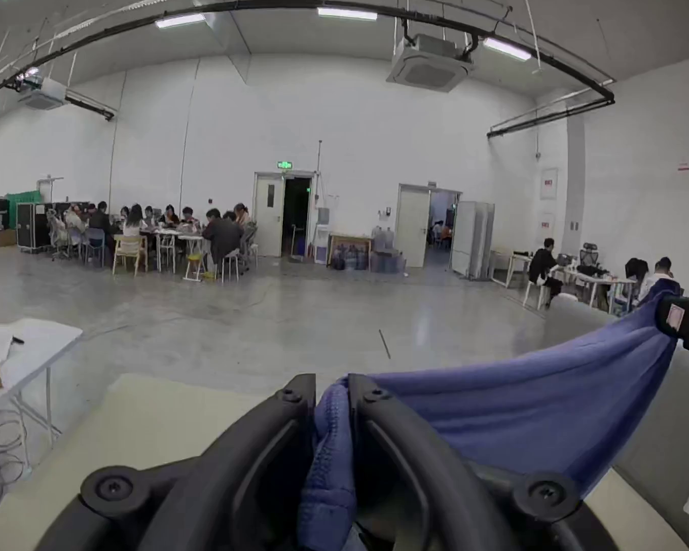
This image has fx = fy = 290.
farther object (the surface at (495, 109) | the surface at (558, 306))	The surface at (495, 109).
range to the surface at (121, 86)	5.4m.
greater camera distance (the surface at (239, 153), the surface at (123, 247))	The surface at (239, 153).
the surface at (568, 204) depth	5.9m.
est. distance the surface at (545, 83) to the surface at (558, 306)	8.0m.
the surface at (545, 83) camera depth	5.3m.
